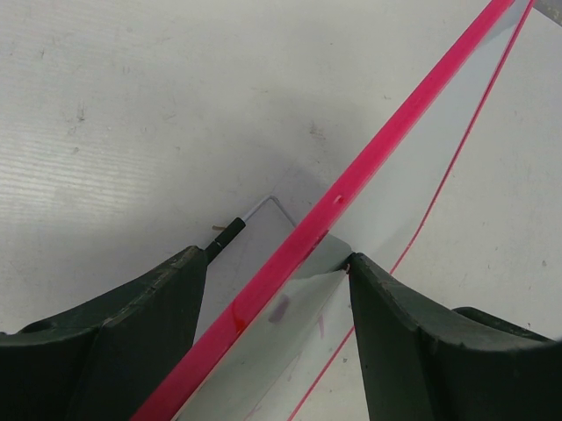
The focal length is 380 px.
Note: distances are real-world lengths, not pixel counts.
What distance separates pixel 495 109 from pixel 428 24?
160 millimetres

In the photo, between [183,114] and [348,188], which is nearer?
[348,188]

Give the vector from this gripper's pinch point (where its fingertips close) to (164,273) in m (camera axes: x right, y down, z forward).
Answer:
(-0.033, 0.000, -0.034)

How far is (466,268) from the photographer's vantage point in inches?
18.51

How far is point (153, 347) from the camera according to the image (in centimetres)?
9.9

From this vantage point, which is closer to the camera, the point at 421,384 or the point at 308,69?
the point at 421,384

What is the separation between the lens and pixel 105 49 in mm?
266

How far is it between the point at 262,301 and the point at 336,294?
0.293 ft

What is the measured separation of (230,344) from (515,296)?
56.8 centimetres

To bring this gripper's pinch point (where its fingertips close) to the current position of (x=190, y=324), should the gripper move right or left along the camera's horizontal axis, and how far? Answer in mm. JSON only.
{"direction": "left", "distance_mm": 30}

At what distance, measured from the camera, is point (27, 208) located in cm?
24.1

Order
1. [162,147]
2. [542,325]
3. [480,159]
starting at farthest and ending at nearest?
[542,325]
[480,159]
[162,147]

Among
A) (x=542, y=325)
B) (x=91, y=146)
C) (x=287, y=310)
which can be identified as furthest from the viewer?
(x=542, y=325)

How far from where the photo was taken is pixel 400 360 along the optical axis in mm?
80

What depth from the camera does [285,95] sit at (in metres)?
0.34

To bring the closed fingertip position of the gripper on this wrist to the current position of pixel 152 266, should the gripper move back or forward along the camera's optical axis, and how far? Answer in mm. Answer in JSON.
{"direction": "forward", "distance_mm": 130}

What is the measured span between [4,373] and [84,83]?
0.835 ft

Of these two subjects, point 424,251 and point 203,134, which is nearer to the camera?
point 203,134

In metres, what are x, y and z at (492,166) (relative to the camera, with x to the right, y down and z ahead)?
(0.283, -0.059, 0.502)

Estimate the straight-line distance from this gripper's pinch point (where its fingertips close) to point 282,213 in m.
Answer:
0.19

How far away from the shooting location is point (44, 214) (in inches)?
9.67

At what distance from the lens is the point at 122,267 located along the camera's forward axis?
0.880 feet

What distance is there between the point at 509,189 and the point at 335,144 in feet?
1.02

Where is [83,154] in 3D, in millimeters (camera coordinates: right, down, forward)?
(-133, -38, 258)

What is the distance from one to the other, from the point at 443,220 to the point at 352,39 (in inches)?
9.10

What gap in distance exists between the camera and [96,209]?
261mm

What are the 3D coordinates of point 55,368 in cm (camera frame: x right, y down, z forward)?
(-3.5, 2.5, 5.9)
